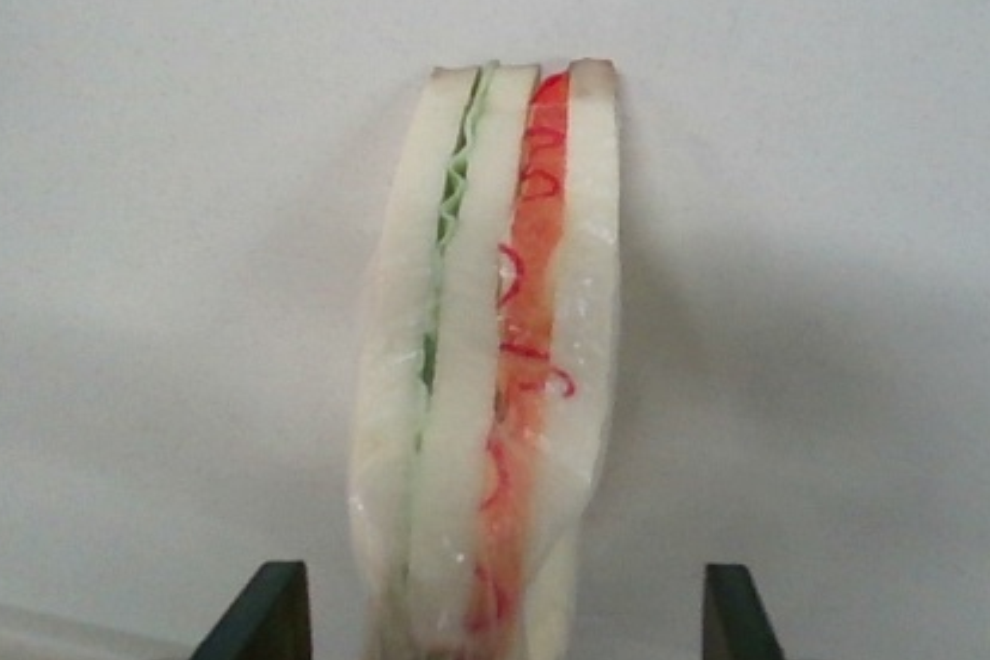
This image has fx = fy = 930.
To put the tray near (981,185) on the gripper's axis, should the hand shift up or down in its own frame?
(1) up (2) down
1
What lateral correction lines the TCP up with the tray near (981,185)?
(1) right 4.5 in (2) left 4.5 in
1
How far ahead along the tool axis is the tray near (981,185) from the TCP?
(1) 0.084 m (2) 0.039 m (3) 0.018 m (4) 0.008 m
1
